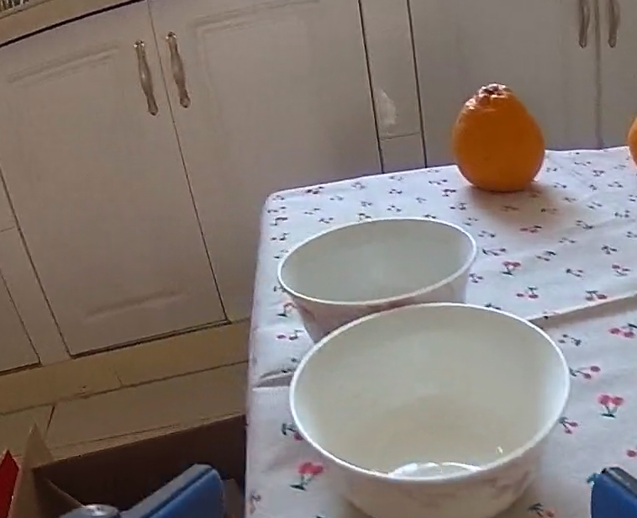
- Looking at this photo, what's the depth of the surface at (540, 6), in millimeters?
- ~1093 millimeters
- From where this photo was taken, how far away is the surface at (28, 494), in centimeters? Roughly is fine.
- ~61 centimeters
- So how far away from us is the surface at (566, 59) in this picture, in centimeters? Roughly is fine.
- ~114 centimeters
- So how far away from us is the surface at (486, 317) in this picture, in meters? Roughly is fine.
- ~0.28 meters
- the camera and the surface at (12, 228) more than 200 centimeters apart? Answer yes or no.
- no
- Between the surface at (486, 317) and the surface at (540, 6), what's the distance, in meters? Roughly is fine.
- ~1.03 meters
